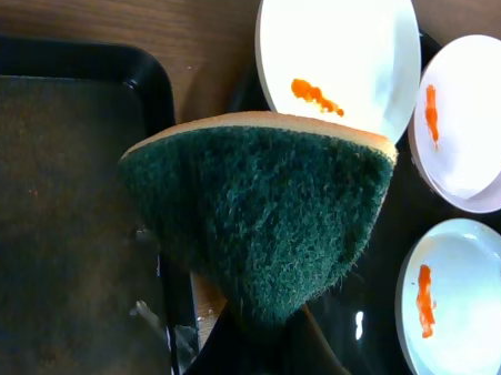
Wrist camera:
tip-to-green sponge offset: Left 1 mm, then up 35 mm, then back 11 mm
